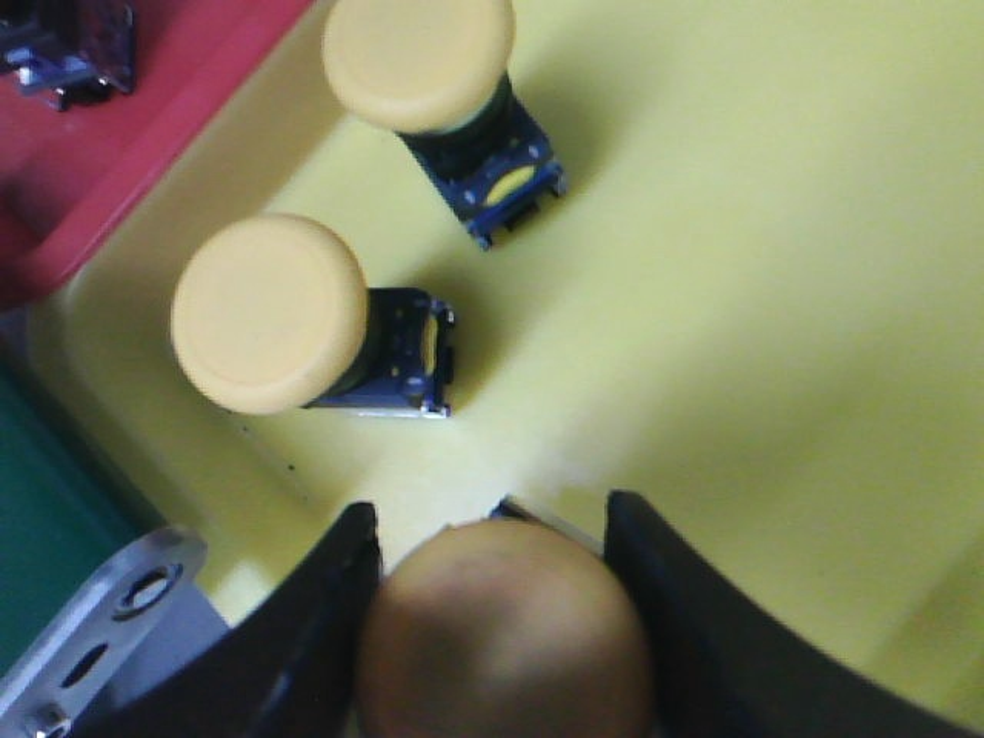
**What's the actual width across the yellow button at (271, 299)? [m]**
0.037 meters, roughly.

**So how far away from us is the yellow tray at (732, 331) in this picture? [m]**
0.194 meters from the camera.

**The yellow button at (271, 299) to the yellow tray at (732, 331), how far? [m]**
0.116 meters

